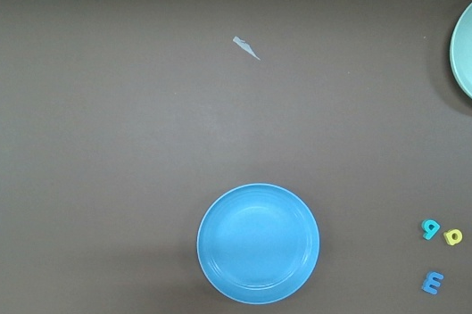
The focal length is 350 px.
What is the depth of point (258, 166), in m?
0.570
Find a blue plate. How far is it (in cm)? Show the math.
Location: (258, 232)
Edge pixels: (197, 243), (318, 243)
Size in the image = 318 - 197 = 121 px
Actual size ≈ 19.5 cm
Distance from the camera = focal length * actual size / size in the image = 350 * 19.5 / 121 = 56.4 cm
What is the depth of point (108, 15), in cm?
55.0
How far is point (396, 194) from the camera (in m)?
0.577
